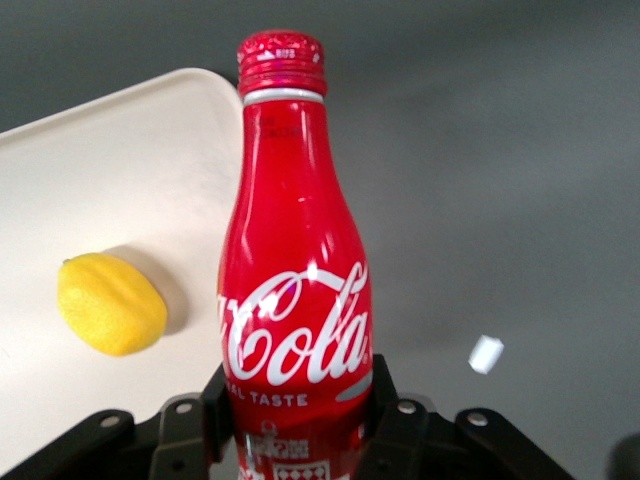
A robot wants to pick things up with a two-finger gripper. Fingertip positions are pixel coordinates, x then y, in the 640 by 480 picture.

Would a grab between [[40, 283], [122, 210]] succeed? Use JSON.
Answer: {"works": false, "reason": "slips"}

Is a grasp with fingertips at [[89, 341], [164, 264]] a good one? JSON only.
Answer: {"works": true}

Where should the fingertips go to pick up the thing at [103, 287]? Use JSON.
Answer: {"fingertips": [[90, 242], [139, 355]]}

